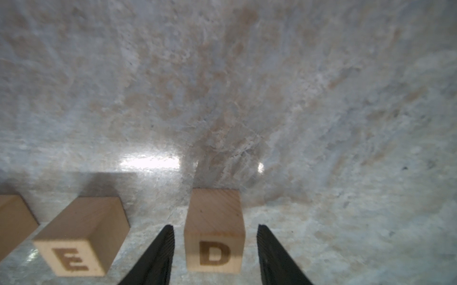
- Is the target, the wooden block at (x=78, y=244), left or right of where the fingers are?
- left
